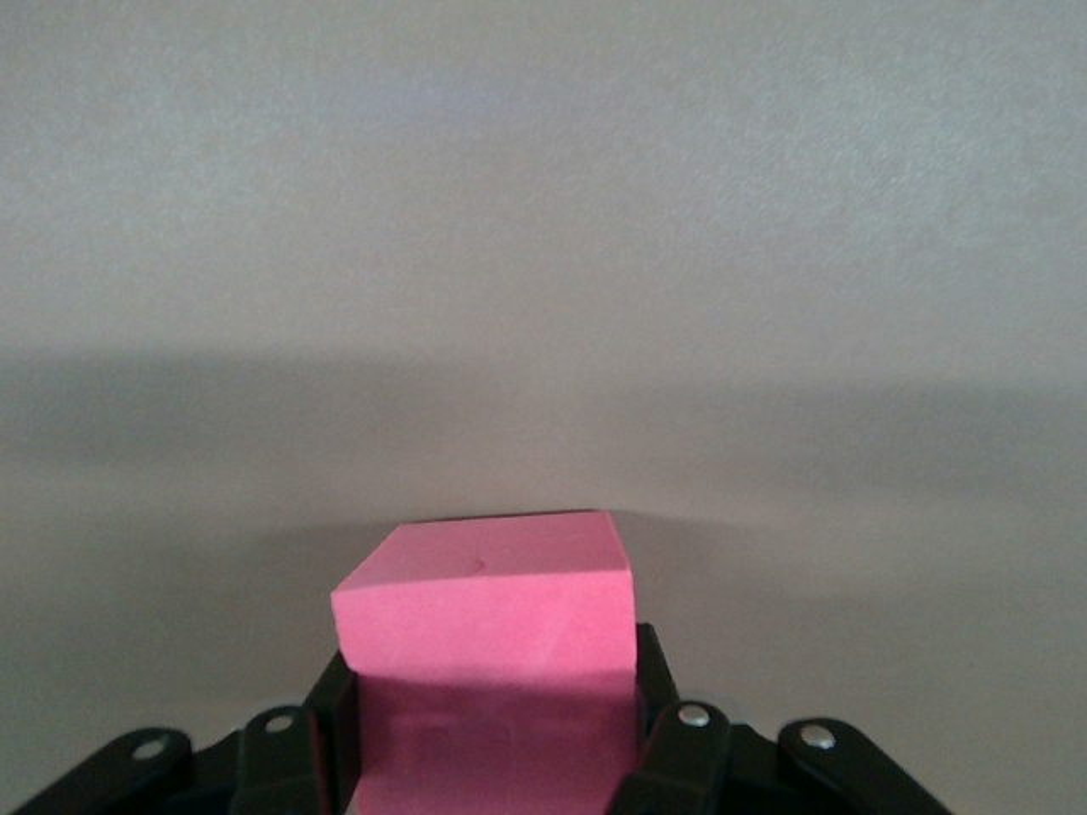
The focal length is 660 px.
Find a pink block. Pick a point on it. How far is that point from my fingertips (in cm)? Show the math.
Where the fingertips would meet: at (504, 649), depth ≈ 16.4 cm
Pink block: at (484, 629), depth ≈ 12.5 cm
Ahead = object depth - fingertip depth = 12.5 - 16.4 = -3.9 cm
Right of the fingertips ≈ -0.1 cm
Down from the fingertips ≈ -1.8 cm
Distance = √(ahead² + right² + down²) = √((-3.9)² + (-0.1)² + (-1.8)²) = 4.3 cm
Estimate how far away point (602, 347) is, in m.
0.183
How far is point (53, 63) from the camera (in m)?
0.167
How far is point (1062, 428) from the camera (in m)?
0.188
